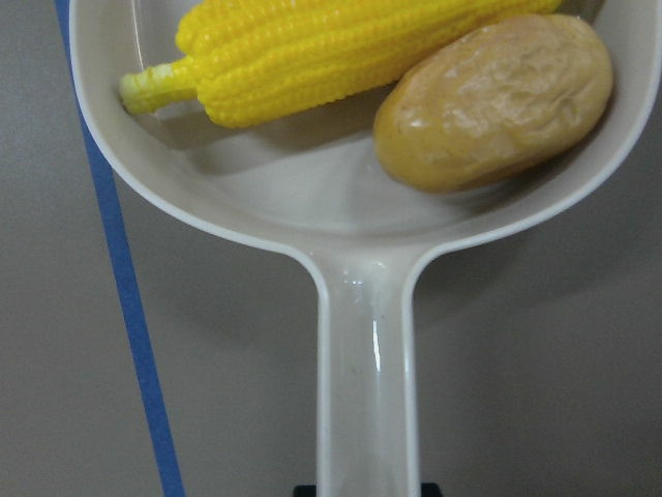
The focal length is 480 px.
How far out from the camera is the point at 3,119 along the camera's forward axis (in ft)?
0.765

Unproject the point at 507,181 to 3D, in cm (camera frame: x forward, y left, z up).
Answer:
(20.3, -7.4, 2.9)

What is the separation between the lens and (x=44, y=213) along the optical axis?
0.232 metres

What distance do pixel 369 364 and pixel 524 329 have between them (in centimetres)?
10.0

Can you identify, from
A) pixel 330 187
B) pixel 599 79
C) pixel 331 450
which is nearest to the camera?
pixel 331 450

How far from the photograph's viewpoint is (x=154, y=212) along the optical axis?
0.755 feet

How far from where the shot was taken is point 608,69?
17.3cm

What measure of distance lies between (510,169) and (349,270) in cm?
7.6

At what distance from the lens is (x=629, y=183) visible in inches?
8.65

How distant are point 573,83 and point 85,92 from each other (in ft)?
0.598

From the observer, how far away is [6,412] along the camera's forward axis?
0.234m

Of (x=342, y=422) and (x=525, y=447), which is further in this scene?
(x=525, y=447)

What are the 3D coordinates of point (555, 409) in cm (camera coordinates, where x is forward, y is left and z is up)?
(22.2, -10.4, -7.3)

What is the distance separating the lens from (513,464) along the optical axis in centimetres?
22.3

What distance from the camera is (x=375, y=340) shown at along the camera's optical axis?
16.1 centimetres

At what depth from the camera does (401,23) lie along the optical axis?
0.177 meters

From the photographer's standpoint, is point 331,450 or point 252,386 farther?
point 252,386

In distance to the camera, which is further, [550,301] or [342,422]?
[550,301]

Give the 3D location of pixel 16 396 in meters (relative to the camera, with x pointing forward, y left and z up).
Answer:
(0.234, 0.154, -0.071)

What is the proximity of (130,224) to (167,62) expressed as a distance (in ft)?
0.253

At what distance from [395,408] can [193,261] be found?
12.3 cm

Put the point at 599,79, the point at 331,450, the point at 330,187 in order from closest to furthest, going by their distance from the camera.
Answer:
the point at 331,450 → the point at 599,79 → the point at 330,187

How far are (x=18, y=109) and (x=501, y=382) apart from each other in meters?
0.265
